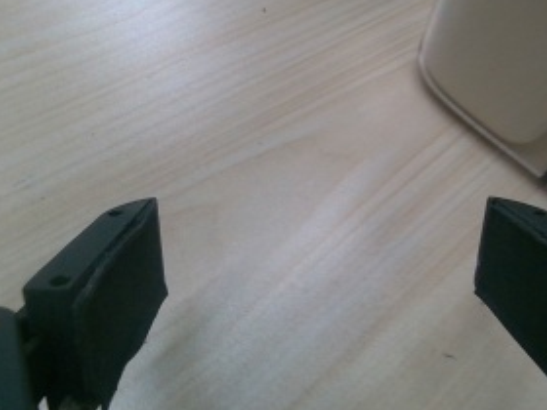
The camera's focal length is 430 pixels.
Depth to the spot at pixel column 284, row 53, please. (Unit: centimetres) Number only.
18.5
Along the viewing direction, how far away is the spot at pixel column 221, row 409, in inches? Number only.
4.5
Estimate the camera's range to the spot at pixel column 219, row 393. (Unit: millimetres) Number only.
116
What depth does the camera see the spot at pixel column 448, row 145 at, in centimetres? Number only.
16.1
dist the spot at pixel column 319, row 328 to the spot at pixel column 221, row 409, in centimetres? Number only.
3.4
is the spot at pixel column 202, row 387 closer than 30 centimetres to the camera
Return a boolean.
True
